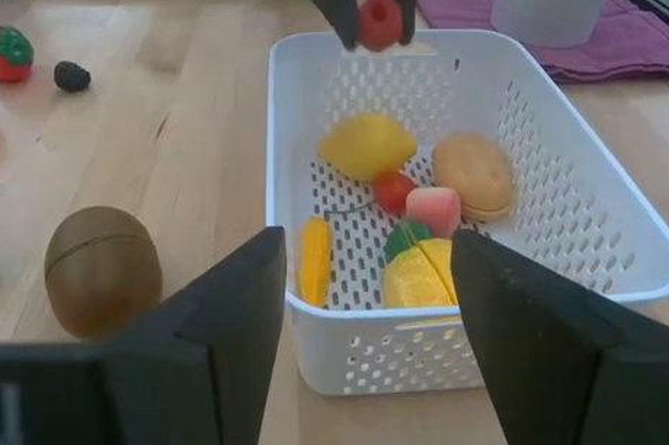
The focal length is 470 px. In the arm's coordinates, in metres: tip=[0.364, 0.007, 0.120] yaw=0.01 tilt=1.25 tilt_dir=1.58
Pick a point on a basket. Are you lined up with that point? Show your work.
Basket: pixel (586, 236)
Going straight down, the gripper lands: below the picture
Gap right in the picture ≈ 0.115 m
Gap up in the picture ≈ 0.081 m
Picture right, in the arm's axes = (cos(yaw), sin(yaw)) = (cos(0.01), sin(0.01)) = (1.000, 0.010)
Picture up, in the arm's axes = (-sin(yaw), cos(yaw)) = (-0.010, 1.000)
Move = gap right × picture right + gap up × picture up = 0.115 × (1.000, 0.010) + 0.081 × (-0.010, 1.000) = (0.114, 0.082) m
New position = tip + move = (0.364, 0.007) + (0.114, 0.082) = (0.478, 0.089) m
Distance to move = √(0.114² + 0.082²) = 0.140 m
Lined up (within 0.02 m)? 0.140 ≥ 0.02, so no
